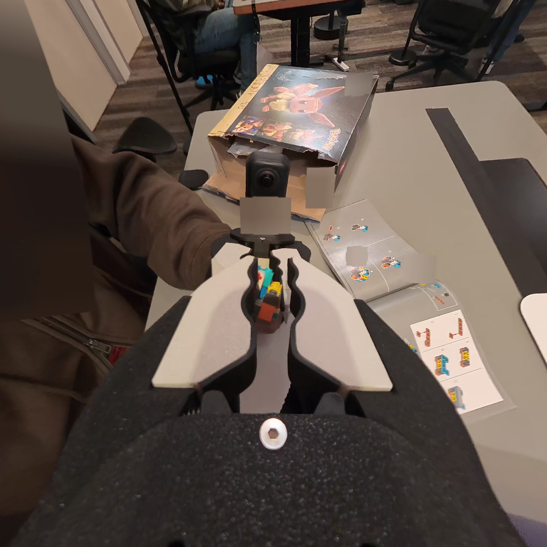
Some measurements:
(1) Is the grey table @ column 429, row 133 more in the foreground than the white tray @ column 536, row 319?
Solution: no
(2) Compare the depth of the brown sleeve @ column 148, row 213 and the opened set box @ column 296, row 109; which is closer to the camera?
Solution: the brown sleeve
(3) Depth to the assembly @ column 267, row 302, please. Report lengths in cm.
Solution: 13.3 cm
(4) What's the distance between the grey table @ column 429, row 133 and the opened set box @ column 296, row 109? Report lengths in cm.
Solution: 29.8 cm
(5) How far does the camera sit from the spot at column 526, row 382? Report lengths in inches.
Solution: 11.2 in
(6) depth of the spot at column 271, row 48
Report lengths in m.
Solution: 2.449 m
